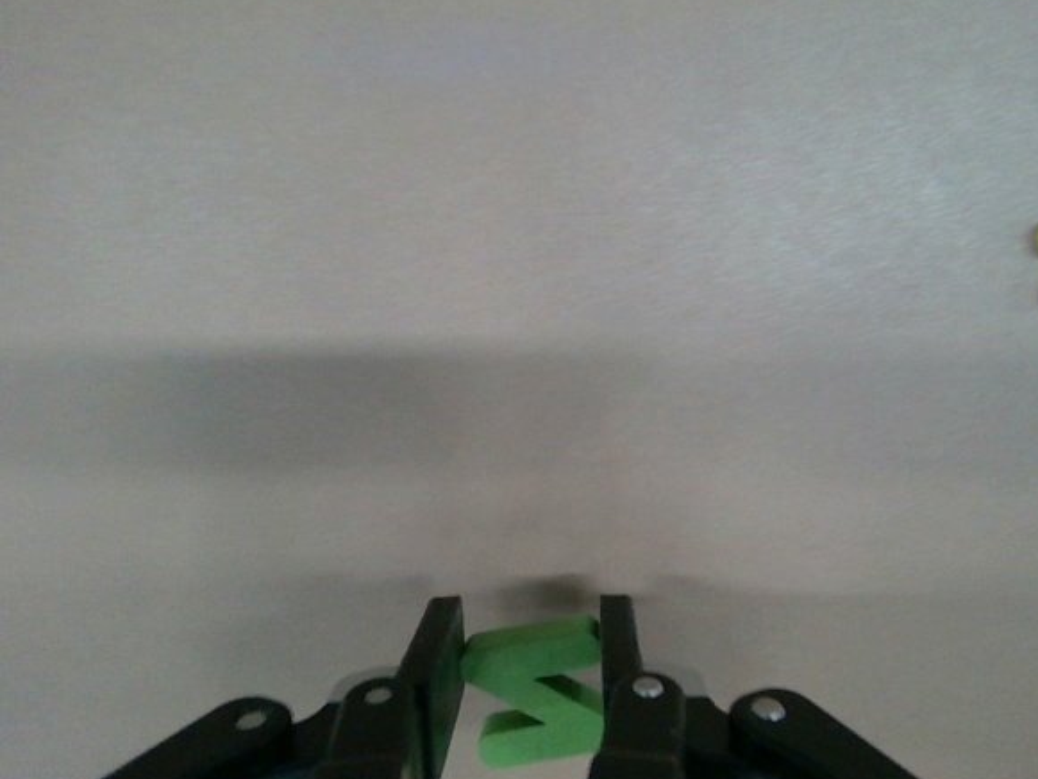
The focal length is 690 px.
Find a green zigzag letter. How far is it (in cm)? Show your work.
Pixel: (519, 663)
Edges: (526, 625), (547, 759)
Apparent size = √((547 − 526)² + (759 − 625)²) = 136 px
Physical size ≈ 3.0 cm
Depth = focal length × physical size ÷ apparent size = 690 × 3.0 ÷ 136 = 15.2 cm
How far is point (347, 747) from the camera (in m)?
0.100
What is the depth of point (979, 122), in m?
0.160
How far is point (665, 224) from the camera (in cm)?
16.4
